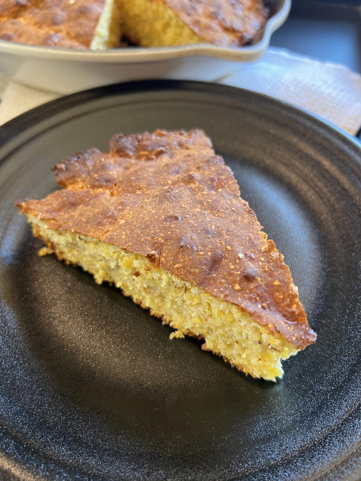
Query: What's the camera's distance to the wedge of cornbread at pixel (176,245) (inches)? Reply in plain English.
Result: In camera coordinates, the wedge of cornbread at pixel (176,245) has a depth of 7.6 inches.
